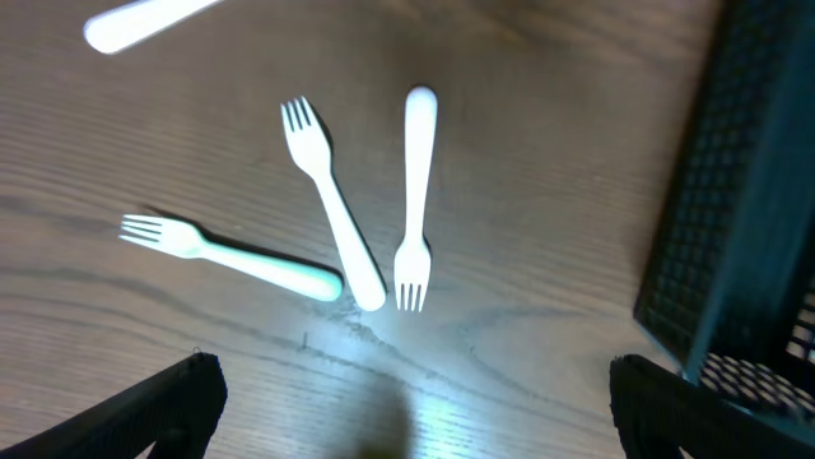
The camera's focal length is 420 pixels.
### How far forward of the tool tip is the black basket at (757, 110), along the tool axis?
15.8 centimeters

### How do I reposition the tool tip sideways and up or down so it's aimed at the black basket?
18.8 centimeters to the right; 3.3 centimeters up

